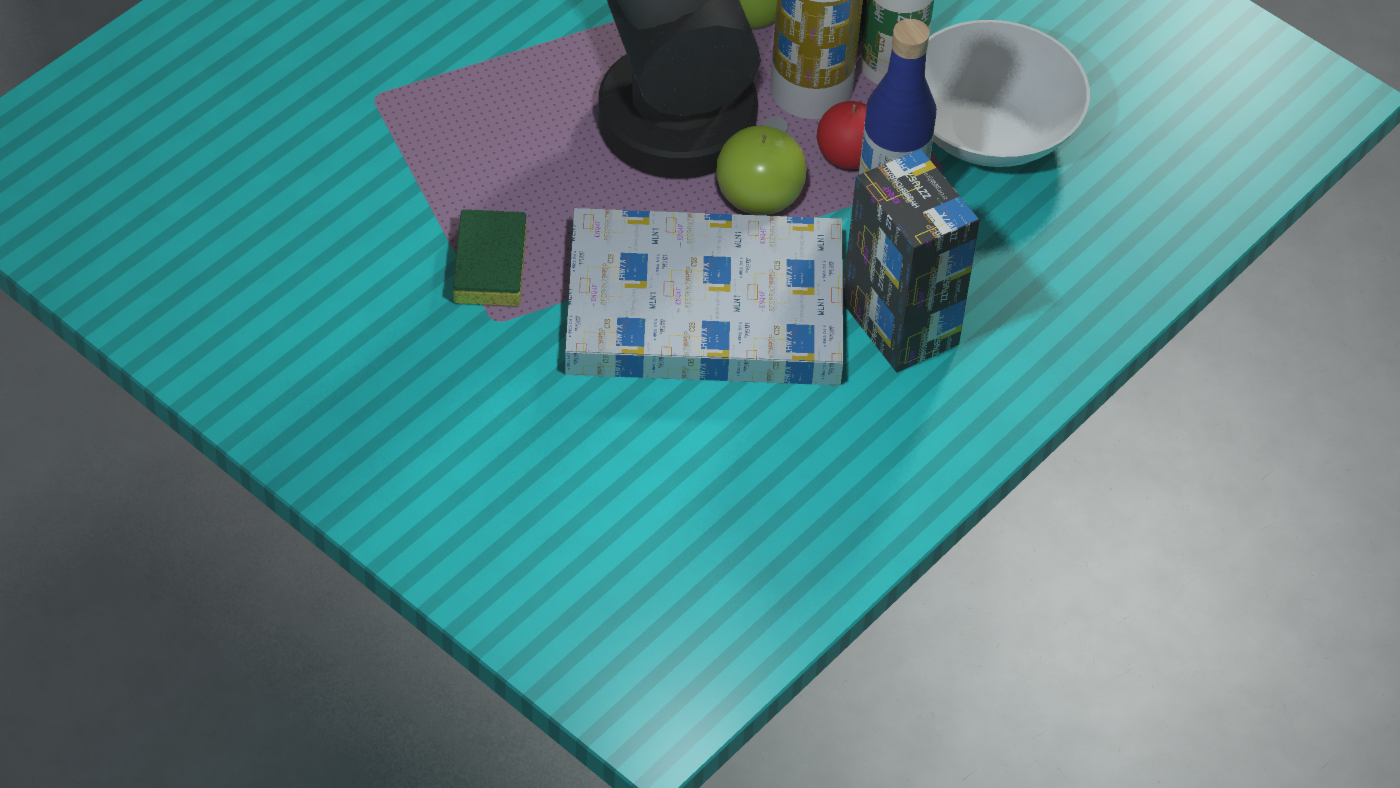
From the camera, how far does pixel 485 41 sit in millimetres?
2847

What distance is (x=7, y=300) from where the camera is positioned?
3.754m

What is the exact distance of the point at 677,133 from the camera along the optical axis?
2738 millimetres

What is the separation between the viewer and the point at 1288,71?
9.384 ft

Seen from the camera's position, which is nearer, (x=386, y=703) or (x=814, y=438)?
(x=814, y=438)

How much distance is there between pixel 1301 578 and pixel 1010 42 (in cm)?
101.4

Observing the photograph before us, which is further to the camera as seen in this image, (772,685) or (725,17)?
(725,17)

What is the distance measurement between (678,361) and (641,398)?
0.045 metres

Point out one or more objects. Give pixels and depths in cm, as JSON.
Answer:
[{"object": "sponge", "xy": [490, 257], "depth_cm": 265.6}, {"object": "bowl", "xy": [1003, 92], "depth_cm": 282.3}]

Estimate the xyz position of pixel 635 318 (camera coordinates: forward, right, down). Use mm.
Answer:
(2612, -55, -64)

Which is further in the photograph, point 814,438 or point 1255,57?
point 1255,57

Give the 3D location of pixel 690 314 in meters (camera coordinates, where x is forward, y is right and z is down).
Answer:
(2.617, -0.008, -0.068)

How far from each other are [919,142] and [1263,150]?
0.370 metres

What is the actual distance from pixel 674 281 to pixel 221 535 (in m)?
1.090

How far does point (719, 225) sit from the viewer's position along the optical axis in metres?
2.679

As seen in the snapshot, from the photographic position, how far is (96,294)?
2.648m

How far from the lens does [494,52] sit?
283.9 cm

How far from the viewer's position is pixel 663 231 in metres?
2.672
